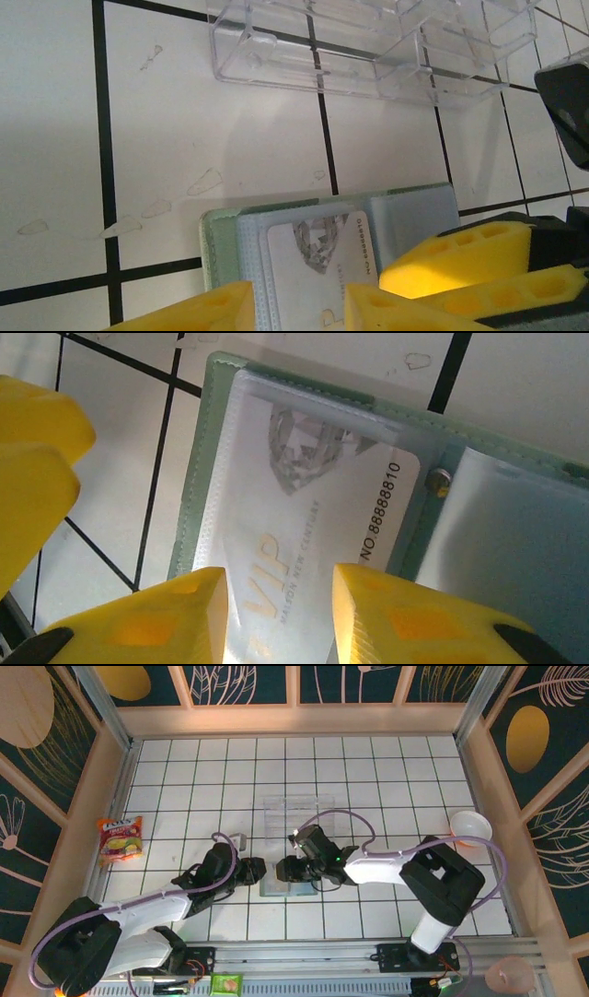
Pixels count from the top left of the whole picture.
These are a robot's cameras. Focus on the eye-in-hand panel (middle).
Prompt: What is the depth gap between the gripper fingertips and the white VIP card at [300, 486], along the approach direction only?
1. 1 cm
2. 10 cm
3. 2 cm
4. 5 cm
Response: 3

